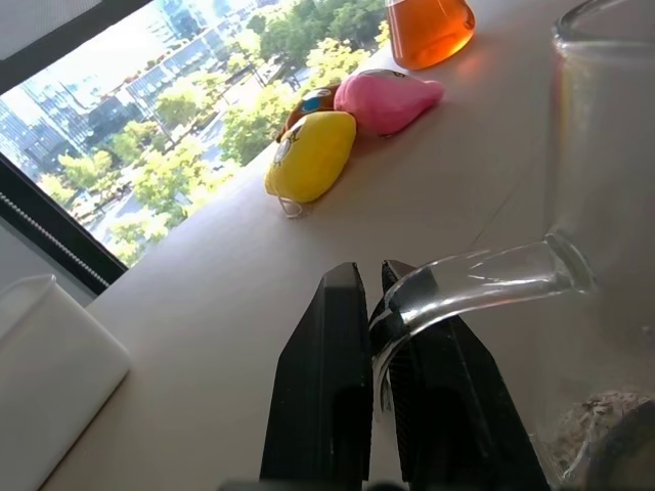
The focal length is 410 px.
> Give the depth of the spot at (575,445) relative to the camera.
11.9 centimeters
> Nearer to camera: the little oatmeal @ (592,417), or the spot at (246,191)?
the little oatmeal @ (592,417)
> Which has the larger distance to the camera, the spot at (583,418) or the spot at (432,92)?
the spot at (432,92)
